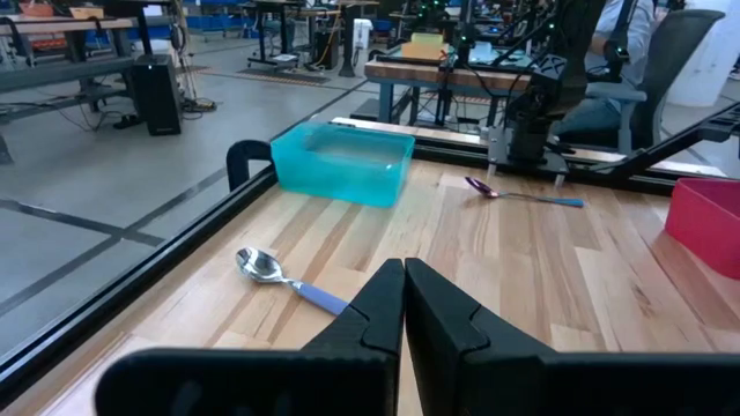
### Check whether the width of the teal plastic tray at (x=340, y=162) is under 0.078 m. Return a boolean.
false

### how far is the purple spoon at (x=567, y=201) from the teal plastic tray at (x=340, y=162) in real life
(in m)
0.336 m

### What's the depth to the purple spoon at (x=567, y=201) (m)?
0.548 m

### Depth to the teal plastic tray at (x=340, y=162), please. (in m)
0.496 m

